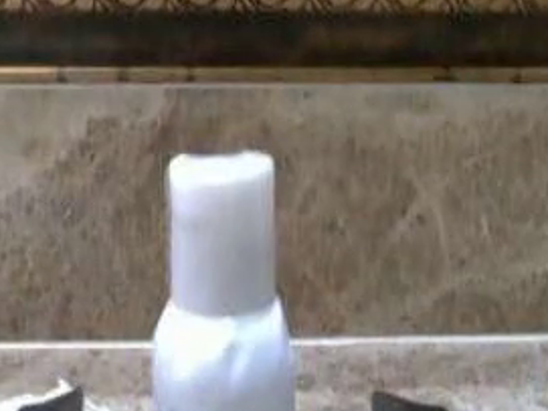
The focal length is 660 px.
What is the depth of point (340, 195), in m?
0.399
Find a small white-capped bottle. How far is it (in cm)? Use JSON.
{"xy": [223, 357], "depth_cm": 16.5}
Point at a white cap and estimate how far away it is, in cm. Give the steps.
Location: (219, 195)
Edge pixels: (171, 235), (274, 234)
Apparent size = √((274 - 171)² + (235 - 234)²) = 103 px
Real size ≈ 2.7 cm
Distance from the camera = focal length × real size / apparent size = 660 × 2.7 / 103 = 17.3 cm
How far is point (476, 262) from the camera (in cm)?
41.0
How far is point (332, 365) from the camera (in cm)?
39.2
